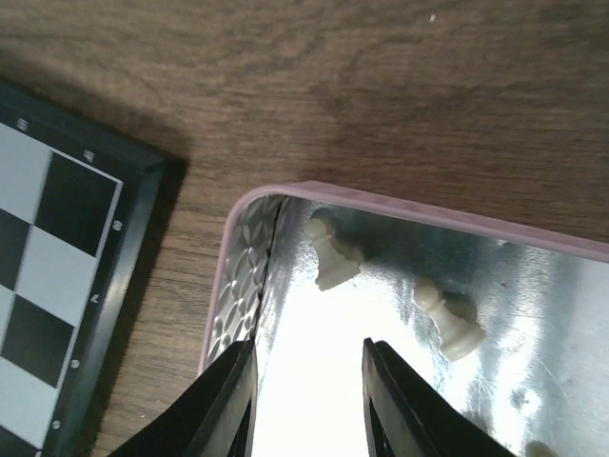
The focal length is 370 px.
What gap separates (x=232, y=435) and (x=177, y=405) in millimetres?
21

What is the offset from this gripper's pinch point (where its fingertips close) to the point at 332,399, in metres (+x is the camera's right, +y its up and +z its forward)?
(0.010, -0.032, 0.047)

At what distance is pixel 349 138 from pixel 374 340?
74mm

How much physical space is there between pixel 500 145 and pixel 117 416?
0.20 meters

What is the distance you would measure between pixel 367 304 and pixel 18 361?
0.15m

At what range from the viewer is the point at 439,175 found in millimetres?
127

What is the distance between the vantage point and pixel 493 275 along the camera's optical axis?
12.4 centimetres

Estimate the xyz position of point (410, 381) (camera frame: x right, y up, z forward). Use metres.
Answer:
(0.020, -0.029, 0.070)

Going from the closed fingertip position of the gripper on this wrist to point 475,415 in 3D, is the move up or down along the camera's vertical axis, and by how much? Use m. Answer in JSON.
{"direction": "down", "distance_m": 0.032}

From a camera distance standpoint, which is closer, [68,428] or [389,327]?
[389,327]

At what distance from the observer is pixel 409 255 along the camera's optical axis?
0.425ft

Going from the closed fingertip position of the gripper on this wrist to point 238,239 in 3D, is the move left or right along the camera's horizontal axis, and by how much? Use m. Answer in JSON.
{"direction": "left", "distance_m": 0.019}

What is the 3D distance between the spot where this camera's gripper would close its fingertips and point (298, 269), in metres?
0.05

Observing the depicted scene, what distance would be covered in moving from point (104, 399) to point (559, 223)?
198mm

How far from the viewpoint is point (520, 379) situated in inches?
4.97

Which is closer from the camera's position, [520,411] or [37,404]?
[520,411]

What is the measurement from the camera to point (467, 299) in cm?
12.7

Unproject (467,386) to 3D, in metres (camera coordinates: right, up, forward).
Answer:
(0.059, -0.056, 0.131)

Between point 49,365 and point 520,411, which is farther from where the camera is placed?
point 49,365

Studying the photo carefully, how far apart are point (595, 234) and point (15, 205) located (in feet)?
0.70

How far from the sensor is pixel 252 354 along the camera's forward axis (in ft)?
0.31

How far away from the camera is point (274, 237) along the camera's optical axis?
139mm

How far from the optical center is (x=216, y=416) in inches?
2.45

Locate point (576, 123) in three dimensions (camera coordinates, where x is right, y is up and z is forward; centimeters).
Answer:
(8.7, 3.3, 11.6)

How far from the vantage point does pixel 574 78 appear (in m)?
0.12
